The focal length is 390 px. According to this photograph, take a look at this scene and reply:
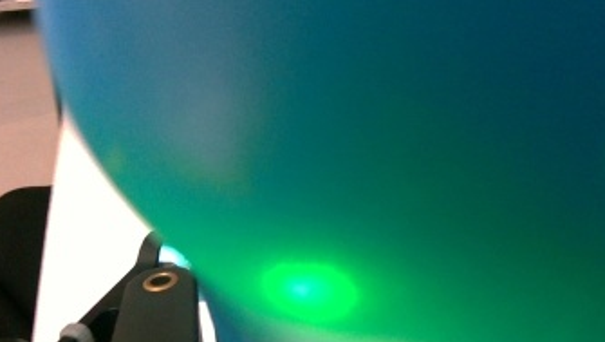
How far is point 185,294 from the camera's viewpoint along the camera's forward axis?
6.9cm

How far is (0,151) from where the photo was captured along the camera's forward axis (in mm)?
1337

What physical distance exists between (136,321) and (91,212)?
0.698 feet

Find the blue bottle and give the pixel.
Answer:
[381,133]

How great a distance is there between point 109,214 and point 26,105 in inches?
62.20

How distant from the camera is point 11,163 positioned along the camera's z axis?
1.297 m

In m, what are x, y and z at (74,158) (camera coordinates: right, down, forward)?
(-0.160, -0.009, 0.279)

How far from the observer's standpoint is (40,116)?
1.457 meters

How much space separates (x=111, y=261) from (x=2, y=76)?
6.054ft

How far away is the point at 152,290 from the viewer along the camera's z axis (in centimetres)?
6.9

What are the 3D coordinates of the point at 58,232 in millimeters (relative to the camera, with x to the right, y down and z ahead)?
(-145, 37, 235)

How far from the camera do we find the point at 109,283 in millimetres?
213

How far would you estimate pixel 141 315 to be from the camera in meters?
0.063

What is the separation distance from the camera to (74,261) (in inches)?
8.75
